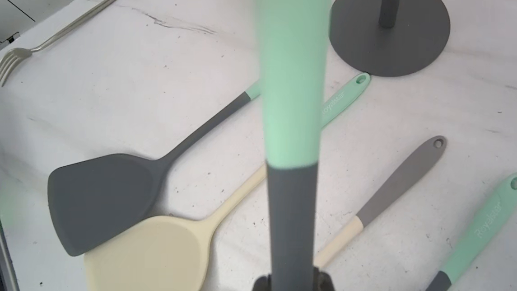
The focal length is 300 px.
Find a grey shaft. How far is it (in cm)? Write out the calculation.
Pixel: (425, 156)
Edges: (360, 221), (444, 137)
Size in pixels = √((444 - 360)² + (221 - 137)²) = 119 px
Real size ≈ 11.6 cm
Distance = focal length · real size / size in pixels = 300 · 11.6 / 119 = 29.2 cm
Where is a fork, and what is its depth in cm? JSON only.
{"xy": [15, 56], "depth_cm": 43.0}
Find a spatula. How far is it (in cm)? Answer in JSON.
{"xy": [102, 192], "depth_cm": 30.3}
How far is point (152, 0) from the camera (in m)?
0.441
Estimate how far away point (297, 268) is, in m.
0.073
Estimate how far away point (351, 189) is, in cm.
29.4
